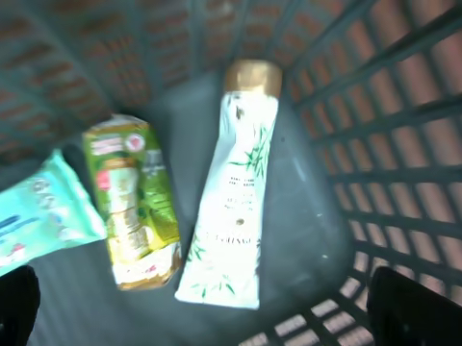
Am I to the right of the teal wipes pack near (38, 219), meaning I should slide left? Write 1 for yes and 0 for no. 1
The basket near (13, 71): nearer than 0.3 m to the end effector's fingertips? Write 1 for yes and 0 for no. 1
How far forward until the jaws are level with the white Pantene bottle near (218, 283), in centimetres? 13.3 cm
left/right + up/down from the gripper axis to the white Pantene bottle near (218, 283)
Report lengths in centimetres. 1.9 cm to the right, 13.4 cm down
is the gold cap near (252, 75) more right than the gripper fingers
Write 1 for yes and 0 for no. 1
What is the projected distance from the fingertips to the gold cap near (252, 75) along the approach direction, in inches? 7.6 in
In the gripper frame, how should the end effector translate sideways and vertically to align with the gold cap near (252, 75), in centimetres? 4.5 cm to the right, 3.2 cm up
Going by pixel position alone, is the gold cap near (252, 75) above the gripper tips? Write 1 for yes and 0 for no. 1
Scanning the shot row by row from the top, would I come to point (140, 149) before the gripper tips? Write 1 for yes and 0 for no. 1
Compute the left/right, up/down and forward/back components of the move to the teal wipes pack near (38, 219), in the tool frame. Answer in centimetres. 13.4 cm to the left, 7.8 cm down, 14.8 cm forward
